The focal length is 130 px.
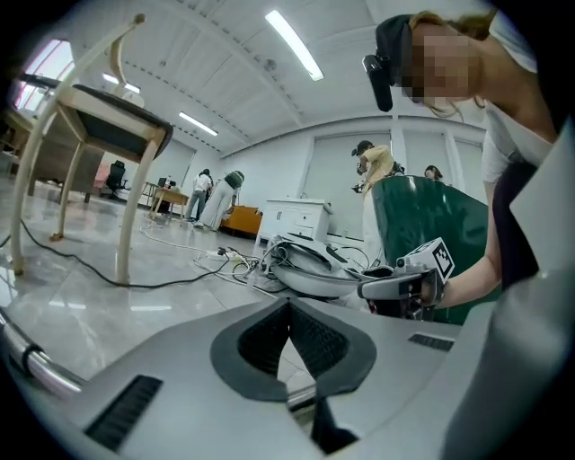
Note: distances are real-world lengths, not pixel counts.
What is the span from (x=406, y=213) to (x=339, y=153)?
2.389 m

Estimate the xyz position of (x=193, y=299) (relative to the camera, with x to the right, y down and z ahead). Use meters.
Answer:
(-0.248, 0.181, 0.294)

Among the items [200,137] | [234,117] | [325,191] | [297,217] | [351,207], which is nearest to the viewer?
[297,217]

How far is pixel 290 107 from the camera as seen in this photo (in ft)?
7.148

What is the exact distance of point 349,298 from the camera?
578 millimetres

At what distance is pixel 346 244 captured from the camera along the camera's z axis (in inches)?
79.62

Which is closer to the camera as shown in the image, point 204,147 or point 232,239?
point 232,239

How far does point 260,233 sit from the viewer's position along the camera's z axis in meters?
2.201

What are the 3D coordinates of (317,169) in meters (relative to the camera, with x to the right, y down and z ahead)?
(0.606, -1.259, 2.589)

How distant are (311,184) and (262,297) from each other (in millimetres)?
2527

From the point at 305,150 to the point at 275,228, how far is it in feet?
6.267

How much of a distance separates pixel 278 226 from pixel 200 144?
489.0 cm

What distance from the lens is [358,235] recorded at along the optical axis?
2019 mm

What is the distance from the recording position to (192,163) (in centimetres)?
404.0

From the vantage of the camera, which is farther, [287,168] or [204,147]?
[204,147]

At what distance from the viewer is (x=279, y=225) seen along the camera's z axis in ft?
6.589

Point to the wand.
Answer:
(35, 368)

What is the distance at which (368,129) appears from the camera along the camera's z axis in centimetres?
202.2
